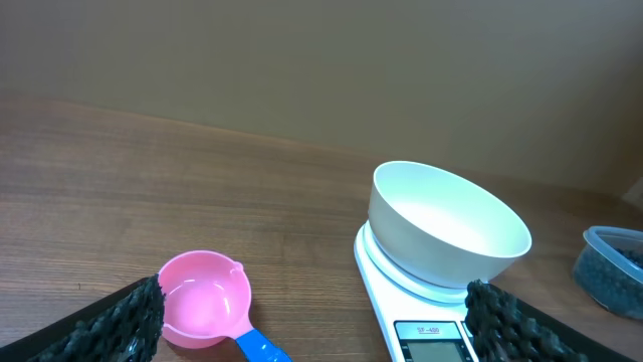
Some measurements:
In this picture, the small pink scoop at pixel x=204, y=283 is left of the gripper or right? left
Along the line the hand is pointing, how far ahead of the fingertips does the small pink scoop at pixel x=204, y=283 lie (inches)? 5.5
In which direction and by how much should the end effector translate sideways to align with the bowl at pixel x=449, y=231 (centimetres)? 15.6 right
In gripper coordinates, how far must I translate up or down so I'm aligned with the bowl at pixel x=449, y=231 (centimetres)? 15.7 down
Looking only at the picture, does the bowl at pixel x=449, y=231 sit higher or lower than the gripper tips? Higher
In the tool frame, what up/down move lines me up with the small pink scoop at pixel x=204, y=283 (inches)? 5.0 down
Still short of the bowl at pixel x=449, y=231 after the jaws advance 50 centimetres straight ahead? No
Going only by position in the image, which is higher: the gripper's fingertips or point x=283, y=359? The gripper's fingertips
